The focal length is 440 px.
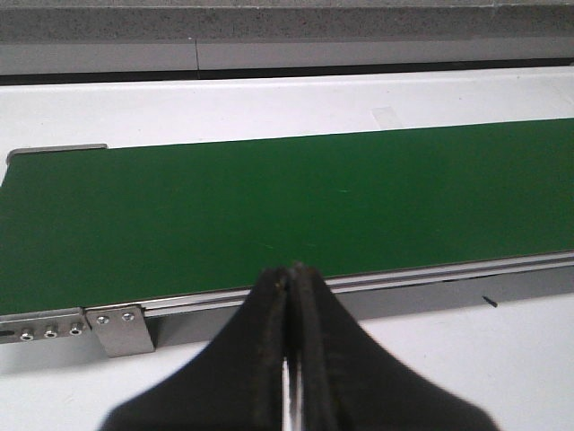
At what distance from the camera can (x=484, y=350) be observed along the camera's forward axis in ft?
1.15

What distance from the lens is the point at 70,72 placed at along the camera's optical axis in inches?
21.51

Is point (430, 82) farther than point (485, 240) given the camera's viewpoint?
Yes

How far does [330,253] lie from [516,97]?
0.43 metres

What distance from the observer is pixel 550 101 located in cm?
59.3

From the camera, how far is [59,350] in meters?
0.33

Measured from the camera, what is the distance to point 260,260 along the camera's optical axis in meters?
0.31

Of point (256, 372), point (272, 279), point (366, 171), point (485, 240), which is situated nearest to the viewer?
point (256, 372)

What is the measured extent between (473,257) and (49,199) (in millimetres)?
321

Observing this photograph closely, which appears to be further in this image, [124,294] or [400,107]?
[400,107]

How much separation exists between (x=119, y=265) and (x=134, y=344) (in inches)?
2.44

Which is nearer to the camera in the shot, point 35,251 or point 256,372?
point 256,372

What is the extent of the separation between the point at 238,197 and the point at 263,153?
5.5cm

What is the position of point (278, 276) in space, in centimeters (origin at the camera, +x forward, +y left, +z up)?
(10.7, 0.2, -2.0)

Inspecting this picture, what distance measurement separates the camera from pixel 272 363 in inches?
2.96

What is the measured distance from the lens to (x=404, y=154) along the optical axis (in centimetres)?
39.7

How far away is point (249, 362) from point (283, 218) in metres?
0.27

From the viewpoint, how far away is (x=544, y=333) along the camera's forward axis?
363 mm

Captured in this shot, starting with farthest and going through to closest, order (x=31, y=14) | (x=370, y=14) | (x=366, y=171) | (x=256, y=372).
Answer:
(x=370, y=14) → (x=31, y=14) → (x=366, y=171) → (x=256, y=372)

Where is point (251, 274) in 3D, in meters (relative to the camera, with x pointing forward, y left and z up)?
(0.304, 0.025, -0.054)

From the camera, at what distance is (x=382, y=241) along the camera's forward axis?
32.9cm

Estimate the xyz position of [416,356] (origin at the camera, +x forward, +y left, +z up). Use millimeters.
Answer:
(344, -100, -125)

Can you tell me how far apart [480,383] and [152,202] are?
0.28 m
